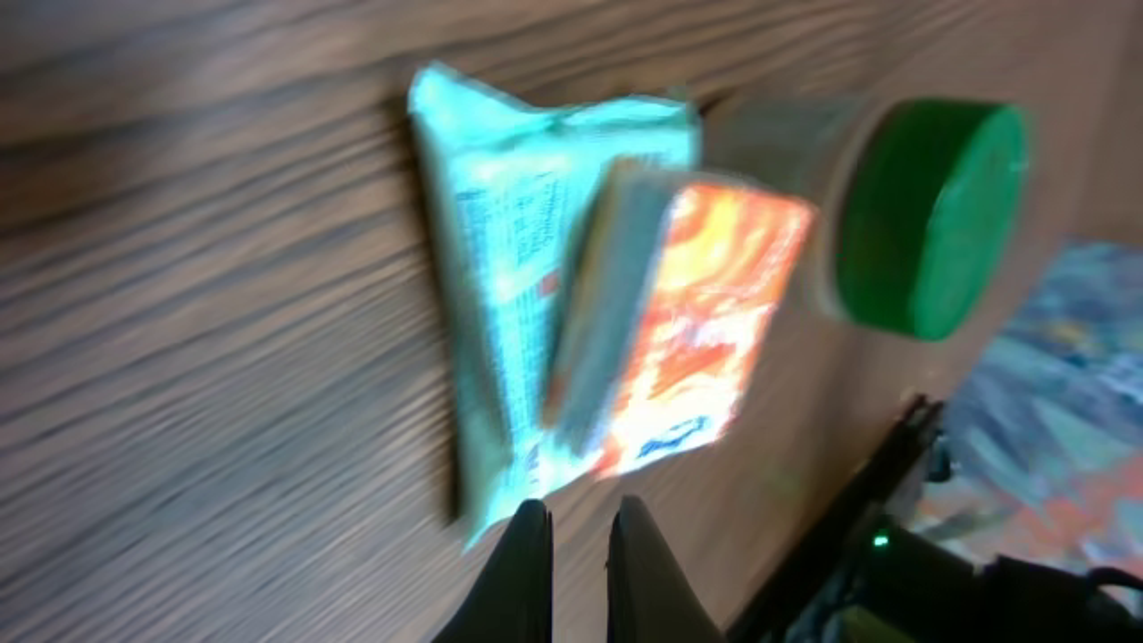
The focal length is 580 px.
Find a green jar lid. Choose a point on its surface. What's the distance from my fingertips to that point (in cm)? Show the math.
Where the fingertips would meet: pixel (567, 529), depth: about 9.5 cm
Green jar lid: pixel (942, 167), depth: about 13.9 cm
Ahead = object depth - fingertip depth = 13.9 - 9.5 = 4.4 cm
Right of the fingertips: about 9.0 cm
Down from the fingertips: about -7.2 cm
Distance = sqrt(ahead^2 + right^2 + down^2) = sqrt(4.4^2 + 9.0^2 + (-7.2)^2) = 12.3 cm
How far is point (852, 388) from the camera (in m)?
0.366
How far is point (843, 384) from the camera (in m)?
0.354
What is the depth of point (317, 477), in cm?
14.2
